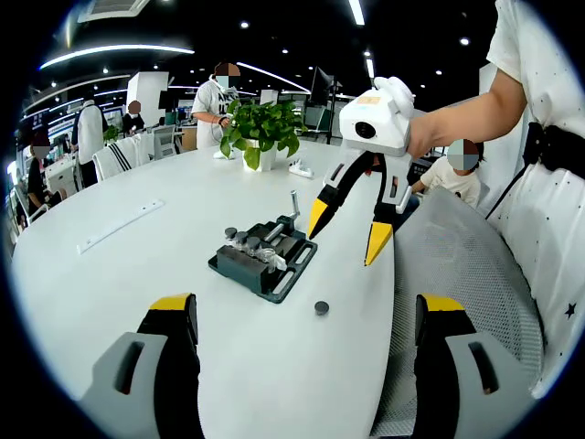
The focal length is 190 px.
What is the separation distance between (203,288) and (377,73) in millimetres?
5232

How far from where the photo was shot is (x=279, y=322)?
215 mm

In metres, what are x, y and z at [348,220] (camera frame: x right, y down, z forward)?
(0.115, 0.015, 0.474)

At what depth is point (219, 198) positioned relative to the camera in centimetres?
50.5

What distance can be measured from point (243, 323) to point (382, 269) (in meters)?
0.252

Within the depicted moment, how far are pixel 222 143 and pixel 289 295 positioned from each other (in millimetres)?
631

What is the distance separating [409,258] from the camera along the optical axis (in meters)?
0.337

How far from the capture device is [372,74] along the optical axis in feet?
11.064

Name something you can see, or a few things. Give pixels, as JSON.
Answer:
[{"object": "grey mesh chair", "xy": [457, 257]}, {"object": "curved light strip", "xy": [102, 48]}]

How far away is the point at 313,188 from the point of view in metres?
0.644

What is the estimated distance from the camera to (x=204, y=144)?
141.1 cm

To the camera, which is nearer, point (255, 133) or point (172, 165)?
point (255, 133)

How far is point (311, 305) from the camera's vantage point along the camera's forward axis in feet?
0.805

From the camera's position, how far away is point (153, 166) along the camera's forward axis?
740 mm

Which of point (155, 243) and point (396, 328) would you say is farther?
point (155, 243)

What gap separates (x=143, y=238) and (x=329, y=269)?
38.0 cm

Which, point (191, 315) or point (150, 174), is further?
point (150, 174)

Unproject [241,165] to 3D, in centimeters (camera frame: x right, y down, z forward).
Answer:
(-27.4, -22.4, 82.2)
